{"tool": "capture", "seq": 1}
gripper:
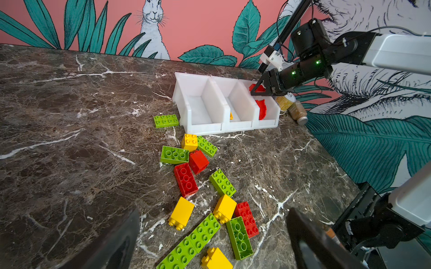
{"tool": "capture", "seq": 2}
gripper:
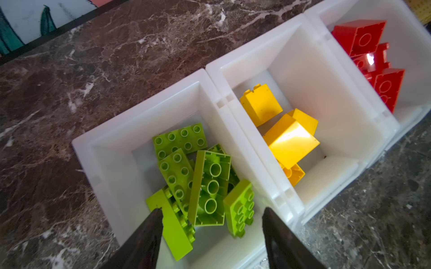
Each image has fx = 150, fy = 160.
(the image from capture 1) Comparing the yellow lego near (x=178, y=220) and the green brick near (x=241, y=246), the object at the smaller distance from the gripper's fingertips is the yellow lego.
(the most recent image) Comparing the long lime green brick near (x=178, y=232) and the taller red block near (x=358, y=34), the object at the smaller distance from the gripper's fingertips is the long lime green brick.
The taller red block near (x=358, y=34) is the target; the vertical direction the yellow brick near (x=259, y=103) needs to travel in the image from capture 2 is up.
